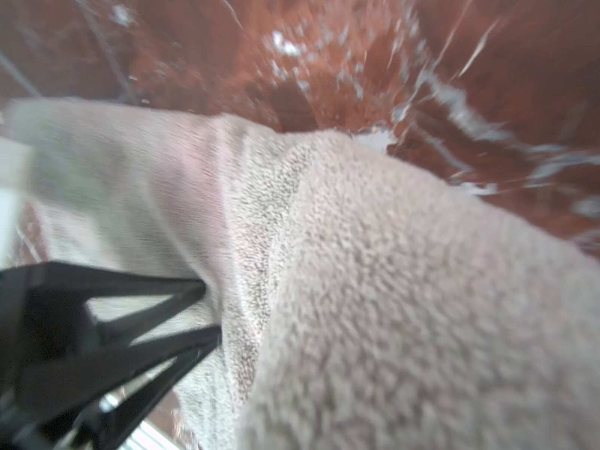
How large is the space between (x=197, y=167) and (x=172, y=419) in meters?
0.259

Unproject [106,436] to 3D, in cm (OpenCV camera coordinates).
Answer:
(-9.2, 9.5, 12.5)

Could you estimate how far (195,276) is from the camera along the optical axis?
16.7 cm

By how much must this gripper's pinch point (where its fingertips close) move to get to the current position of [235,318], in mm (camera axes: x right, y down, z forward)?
(-41, 1, 57)

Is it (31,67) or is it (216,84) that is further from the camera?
(31,67)

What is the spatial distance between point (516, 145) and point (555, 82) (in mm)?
25

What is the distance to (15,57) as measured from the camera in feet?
0.694

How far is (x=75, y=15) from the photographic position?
0.179m

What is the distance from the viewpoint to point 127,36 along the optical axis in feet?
0.551

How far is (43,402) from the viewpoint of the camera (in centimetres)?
9.2

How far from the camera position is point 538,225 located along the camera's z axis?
11.3cm

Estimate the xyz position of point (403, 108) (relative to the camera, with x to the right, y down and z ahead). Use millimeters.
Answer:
(51, -53, 121)

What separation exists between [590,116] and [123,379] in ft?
0.713

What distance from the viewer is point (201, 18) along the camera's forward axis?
0.481ft

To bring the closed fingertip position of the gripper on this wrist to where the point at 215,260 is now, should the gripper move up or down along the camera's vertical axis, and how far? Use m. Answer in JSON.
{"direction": "up", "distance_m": 0.031}

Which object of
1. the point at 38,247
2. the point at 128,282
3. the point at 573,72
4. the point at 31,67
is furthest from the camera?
the point at 38,247

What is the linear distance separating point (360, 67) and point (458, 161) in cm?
6.4

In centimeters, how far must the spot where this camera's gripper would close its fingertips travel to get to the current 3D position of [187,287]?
10.0

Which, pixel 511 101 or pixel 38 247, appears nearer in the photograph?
pixel 511 101

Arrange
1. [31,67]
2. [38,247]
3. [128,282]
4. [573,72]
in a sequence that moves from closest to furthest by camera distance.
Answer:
[573,72]
[128,282]
[31,67]
[38,247]

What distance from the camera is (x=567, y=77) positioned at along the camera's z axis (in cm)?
9.7

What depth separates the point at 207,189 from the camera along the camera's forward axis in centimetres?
14.9

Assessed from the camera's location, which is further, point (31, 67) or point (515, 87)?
point (31, 67)

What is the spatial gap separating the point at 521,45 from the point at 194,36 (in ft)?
0.537

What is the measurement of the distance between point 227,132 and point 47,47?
176 mm

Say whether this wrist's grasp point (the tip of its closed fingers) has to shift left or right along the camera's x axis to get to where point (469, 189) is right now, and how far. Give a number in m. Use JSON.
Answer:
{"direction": "right", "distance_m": 0.079}

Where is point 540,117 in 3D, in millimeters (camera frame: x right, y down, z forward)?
(103, -43, 103)
